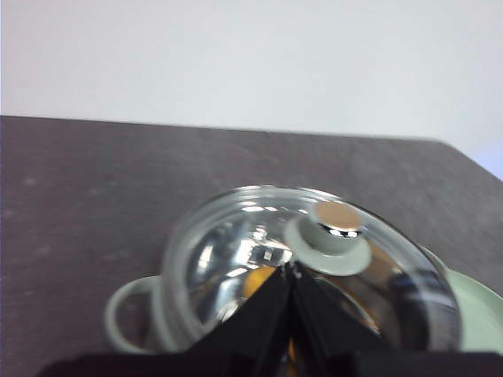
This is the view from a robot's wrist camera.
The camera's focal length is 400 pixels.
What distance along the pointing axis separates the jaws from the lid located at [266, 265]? 0.225 meters
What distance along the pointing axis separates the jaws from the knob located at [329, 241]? 0.141 meters
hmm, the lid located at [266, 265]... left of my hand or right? left
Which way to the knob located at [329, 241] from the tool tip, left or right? right
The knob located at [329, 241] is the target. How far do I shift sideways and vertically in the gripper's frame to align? right: 0.028 meters and down: 0.060 meters
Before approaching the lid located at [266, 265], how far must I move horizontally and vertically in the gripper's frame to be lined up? left: 0.023 meters and down: 0.128 meters
